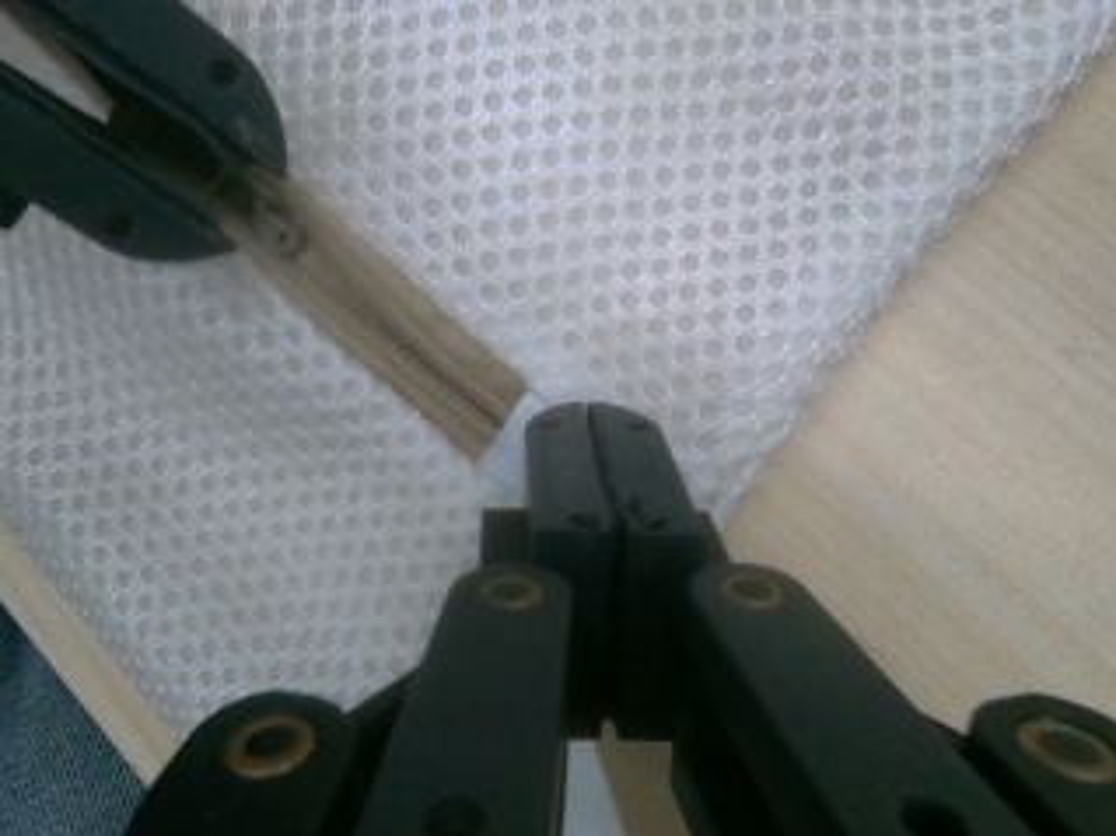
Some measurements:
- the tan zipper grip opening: 0.013 m
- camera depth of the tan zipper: 0.110 m
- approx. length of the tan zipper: 0.049 m
